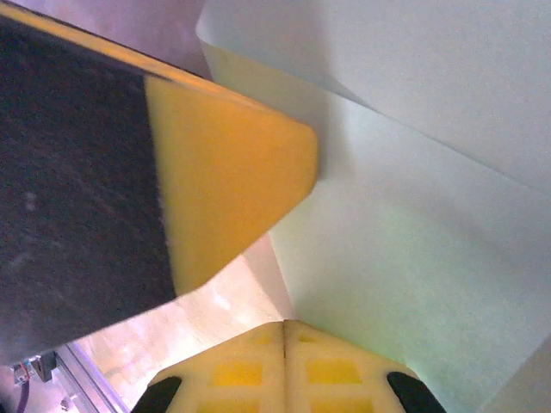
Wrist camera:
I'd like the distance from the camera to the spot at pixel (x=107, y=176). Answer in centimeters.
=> 4.7 centimeters.
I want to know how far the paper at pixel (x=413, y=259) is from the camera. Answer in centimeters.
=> 6.9 centimeters.
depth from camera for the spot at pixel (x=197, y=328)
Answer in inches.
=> 5.1 inches.
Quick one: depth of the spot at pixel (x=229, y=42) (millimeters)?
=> 86 millimeters.
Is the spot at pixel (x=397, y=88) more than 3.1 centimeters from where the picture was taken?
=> Yes.
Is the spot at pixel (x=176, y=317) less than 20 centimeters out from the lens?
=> Yes.
